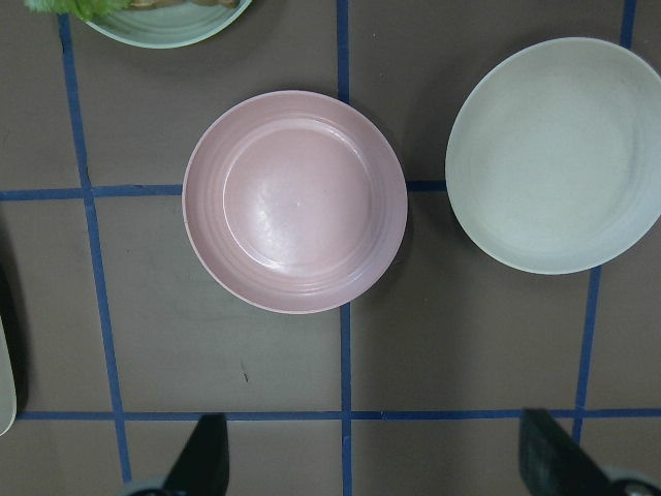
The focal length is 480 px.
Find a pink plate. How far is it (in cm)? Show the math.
Position in the image: (294, 198)
Opposite edges: (183, 202), (406, 202)
Apparent size = 406 - 183 = 223 px
Real size ~ 20.1 cm
Distance = focal length * real size / apparent size = 480 * 20.1 / 223 = 43.3 cm
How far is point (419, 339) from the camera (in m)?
0.48
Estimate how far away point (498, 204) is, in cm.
43.9
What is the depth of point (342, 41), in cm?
41.7
